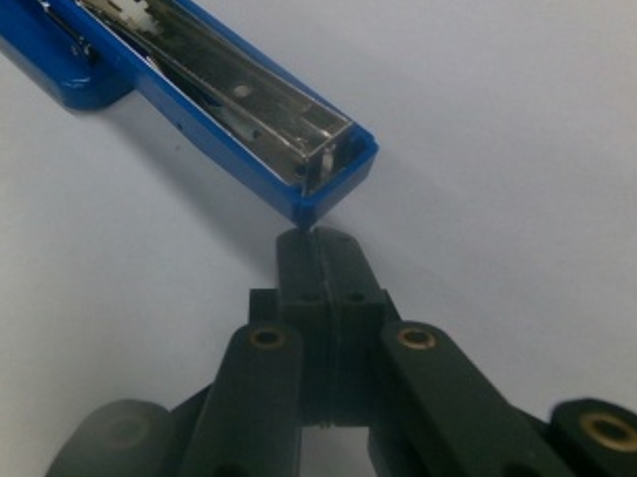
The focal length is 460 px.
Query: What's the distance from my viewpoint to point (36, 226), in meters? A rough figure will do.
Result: About 0.12 meters
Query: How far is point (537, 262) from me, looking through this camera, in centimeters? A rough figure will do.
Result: About 13 centimeters
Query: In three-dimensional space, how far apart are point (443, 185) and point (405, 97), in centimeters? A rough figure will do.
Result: About 3 centimeters
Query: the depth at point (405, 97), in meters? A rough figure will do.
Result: About 0.15 meters
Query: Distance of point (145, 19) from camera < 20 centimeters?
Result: Yes
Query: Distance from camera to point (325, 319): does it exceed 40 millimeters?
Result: Yes
